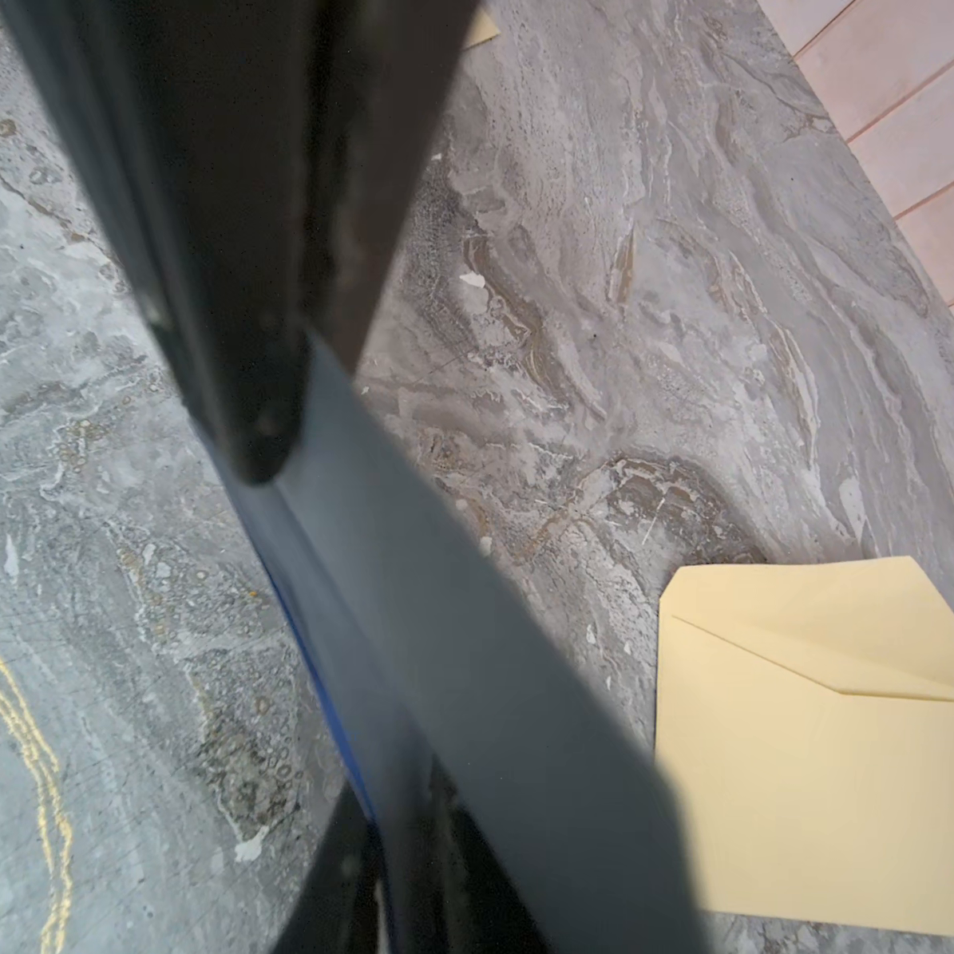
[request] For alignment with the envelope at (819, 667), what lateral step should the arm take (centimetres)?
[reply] right 20.5
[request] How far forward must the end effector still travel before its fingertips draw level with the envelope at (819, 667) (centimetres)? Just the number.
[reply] 14.1
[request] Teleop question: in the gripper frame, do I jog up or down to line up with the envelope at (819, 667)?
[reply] down
